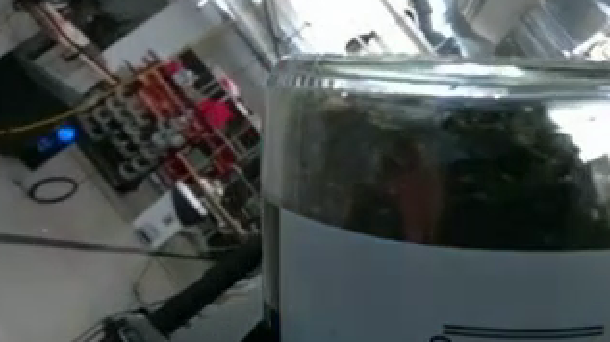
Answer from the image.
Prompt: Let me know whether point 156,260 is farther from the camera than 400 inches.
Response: no

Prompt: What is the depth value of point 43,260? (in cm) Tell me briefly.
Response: The camera sees point 43,260 at a depth of 375.8 centimeters.

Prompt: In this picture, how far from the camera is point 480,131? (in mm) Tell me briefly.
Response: The distance between the lens and point 480,131 is 63 millimeters.

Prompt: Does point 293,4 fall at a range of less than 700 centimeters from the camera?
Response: yes

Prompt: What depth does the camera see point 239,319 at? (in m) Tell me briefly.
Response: The z-distance from the camera to point 239,319 is 0.089 meters.

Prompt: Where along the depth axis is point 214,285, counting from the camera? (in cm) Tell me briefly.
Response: Seen from the camera, point 214,285 lies at a depth of 110.6 centimeters.

